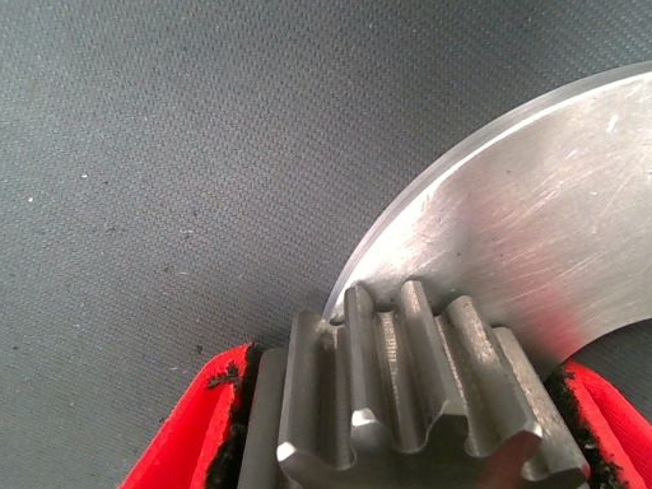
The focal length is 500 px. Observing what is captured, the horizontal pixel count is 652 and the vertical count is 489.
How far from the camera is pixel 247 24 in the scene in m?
0.077

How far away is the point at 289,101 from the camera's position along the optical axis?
81 millimetres

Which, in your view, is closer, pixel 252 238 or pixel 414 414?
pixel 414 414

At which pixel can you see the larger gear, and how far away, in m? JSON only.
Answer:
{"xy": [410, 428], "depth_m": 0.063}

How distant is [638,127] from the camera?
7.4 centimetres

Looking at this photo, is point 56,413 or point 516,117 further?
point 56,413

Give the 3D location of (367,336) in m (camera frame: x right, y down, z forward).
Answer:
(0.006, 0.014, 0.075)

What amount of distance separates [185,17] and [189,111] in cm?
1.4

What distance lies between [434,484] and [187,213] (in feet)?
0.197

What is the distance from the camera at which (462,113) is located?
0.260 ft

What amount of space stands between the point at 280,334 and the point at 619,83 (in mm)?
74

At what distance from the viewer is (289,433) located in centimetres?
6.3

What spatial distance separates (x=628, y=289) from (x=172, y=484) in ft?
0.255

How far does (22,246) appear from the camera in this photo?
0.312 ft

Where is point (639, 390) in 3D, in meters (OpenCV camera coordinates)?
(0.064, 0.030, 0.097)

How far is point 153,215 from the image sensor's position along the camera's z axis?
91 millimetres

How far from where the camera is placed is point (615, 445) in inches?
2.65

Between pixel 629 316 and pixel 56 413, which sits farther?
pixel 56 413
